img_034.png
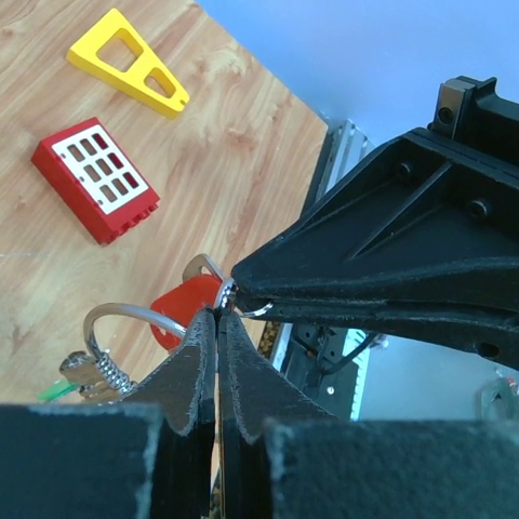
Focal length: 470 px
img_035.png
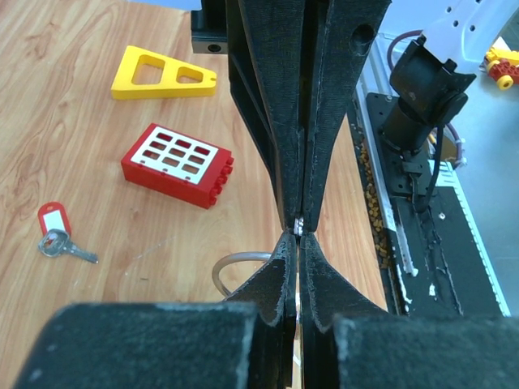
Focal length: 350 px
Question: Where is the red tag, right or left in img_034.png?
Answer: Left.

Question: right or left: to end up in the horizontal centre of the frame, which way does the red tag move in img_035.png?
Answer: Right.

